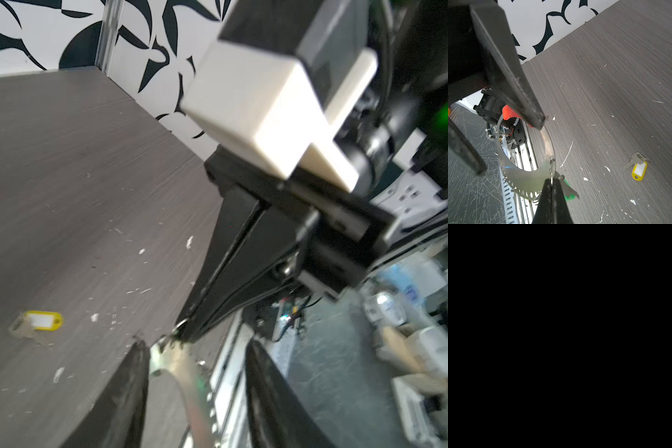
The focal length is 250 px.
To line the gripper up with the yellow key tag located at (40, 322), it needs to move 20.4 cm left.
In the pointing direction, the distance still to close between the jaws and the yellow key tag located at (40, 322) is 17.9 cm.
